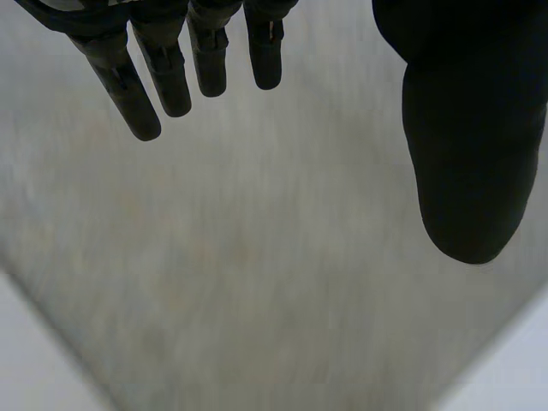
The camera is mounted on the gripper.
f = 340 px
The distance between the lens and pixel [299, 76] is 60.3 cm.
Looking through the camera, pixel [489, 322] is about 55.7 cm away.
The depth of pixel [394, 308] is 55.3 cm.
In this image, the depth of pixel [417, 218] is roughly 57.8 cm.
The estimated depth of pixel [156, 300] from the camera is 53.8 cm.
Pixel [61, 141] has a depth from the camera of 56.7 cm.
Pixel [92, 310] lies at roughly 53.1 cm from the camera.
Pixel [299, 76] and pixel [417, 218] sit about 32.7 cm from each other.
